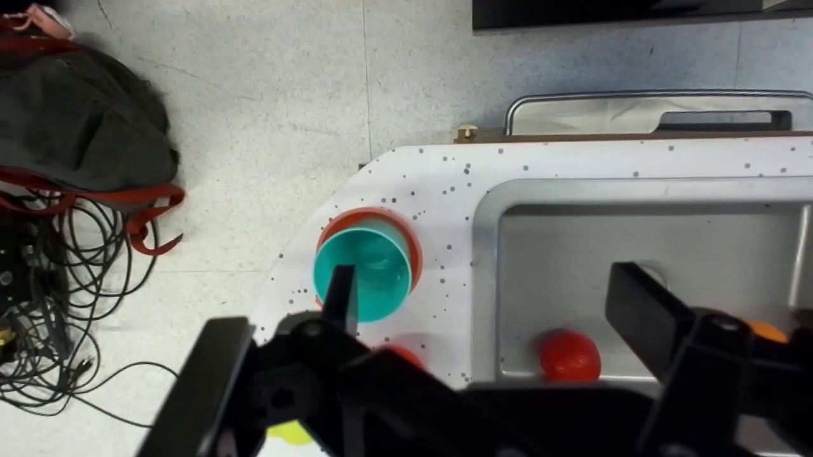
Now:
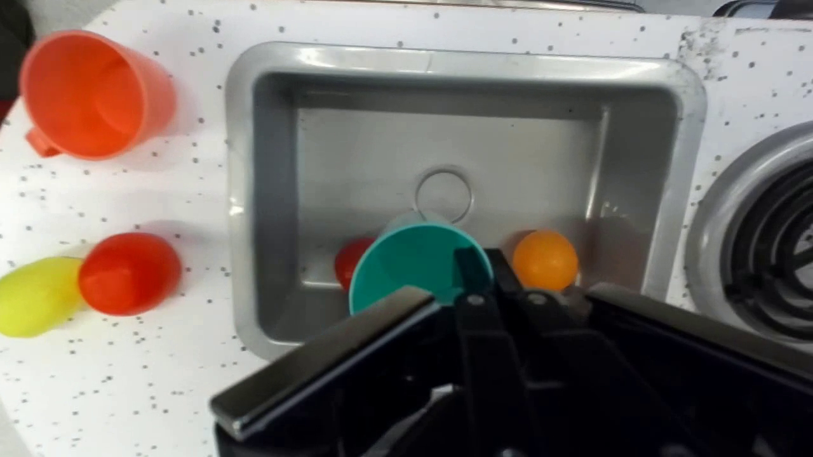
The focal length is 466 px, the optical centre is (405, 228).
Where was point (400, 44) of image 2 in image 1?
[636, 175]
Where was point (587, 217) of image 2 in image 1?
[790, 304]
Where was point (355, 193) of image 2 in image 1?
[552, 290]
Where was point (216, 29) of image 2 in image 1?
[466, 171]
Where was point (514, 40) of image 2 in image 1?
[747, 165]
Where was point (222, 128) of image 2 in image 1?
[468, 253]
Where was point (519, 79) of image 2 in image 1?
[751, 198]
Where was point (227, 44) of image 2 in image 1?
[476, 182]
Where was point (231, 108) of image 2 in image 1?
[479, 236]
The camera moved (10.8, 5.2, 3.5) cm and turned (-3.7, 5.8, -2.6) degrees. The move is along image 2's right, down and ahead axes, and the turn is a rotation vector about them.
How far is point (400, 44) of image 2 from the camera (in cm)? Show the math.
Same point in image 1: (636, 175)
Lens distortion: small
Corrected for the turn = (636, 175) rotated by (3.7, -5.8, 2.6) degrees = (584, 156)
Shift in x = 584 - 400 = 184 px
Pixels from centre = 584 - 405 = 179 px
Depth = (focal length · move right - pixels from centre · move ahead) / shift = (466 · 10.8 - 179 · 3.5) / 184 = (5032.8 - 626.5) / 184 = 4406.3 / 184 = 23.9 cm
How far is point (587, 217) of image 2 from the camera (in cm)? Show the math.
Same point in image 1: (790, 304)
Lens distortion: small
Corrected for the turn = (790, 304) rotated by (3.7, -5.8, 2.6) degrees = (711, 284)
Shift in x = 711 - 587 = 124 px
Pixels from centre = 711 - 405 = 306 px
Depth = (focal length · move right - pixels from centre · move ahead) / shift = (466 · 10.8 - 306 · 3.5) / 124 = (5032.8 - 1071) / 124 = 3961.8 / 124 = 32.0 cm
